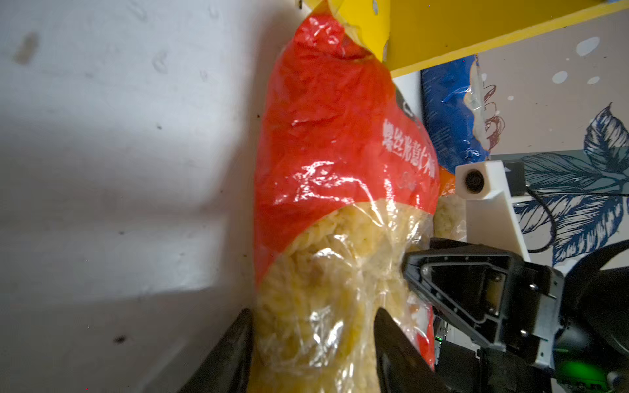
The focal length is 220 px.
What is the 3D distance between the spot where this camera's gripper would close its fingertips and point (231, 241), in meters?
0.046

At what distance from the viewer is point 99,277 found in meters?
0.064

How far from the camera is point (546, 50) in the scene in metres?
0.499

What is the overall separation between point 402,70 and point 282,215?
175mm

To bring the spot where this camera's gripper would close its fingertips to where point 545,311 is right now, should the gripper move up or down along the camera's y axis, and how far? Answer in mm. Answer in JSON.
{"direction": "down", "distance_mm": 26}

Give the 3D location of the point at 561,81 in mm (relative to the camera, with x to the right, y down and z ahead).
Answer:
(549, -227, 486)

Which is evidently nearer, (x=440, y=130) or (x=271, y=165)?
(x=271, y=165)

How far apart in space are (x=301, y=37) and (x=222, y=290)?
0.104 meters

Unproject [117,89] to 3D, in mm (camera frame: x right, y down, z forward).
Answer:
(-57, -28, 64)

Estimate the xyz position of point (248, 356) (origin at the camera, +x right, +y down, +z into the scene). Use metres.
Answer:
(-0.026, 0.061, 0.087)

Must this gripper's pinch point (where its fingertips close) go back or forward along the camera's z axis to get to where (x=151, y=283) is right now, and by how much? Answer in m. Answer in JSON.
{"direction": "back", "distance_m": 0.021}

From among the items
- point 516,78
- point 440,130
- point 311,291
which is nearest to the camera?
point 311,291

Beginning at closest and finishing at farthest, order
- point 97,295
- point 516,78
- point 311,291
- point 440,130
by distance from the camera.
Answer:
1. point 97,295
2. point 311,291
3. point 440,130
4. point 516,78

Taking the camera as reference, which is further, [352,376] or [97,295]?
[352,376]

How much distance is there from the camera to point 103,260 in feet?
0.210

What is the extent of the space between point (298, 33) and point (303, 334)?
11.2 cm

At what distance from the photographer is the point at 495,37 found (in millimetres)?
150

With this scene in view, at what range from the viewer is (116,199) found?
0.066m

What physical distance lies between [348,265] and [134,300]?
2.97 inches

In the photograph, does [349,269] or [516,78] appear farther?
[516,78]

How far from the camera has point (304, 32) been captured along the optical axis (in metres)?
0.092

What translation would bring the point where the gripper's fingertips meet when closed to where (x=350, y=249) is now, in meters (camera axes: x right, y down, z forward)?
(0.017, -0.028, 0.001)

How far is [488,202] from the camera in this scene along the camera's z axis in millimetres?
196

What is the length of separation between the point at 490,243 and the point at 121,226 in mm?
253

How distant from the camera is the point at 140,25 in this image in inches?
2.65

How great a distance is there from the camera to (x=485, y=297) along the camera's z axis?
6.43 inches

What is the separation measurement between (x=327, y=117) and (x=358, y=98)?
0.019 meters
